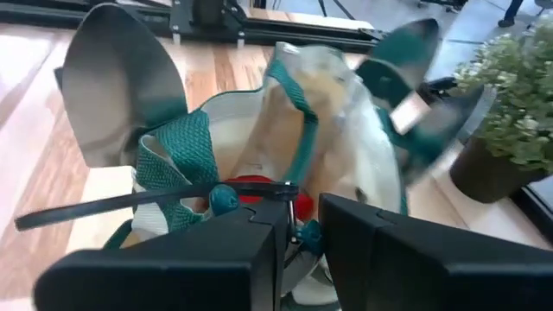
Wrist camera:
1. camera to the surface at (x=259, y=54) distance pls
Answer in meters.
about 0.487 m
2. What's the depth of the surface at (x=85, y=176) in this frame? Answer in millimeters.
about 264 mm
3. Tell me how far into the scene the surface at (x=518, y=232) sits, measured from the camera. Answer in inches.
about 12.9 in
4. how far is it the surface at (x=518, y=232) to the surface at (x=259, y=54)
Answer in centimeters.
about 44.2 cm
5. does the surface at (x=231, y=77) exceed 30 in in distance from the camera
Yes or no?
no
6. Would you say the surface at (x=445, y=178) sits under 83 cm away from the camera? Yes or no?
yes
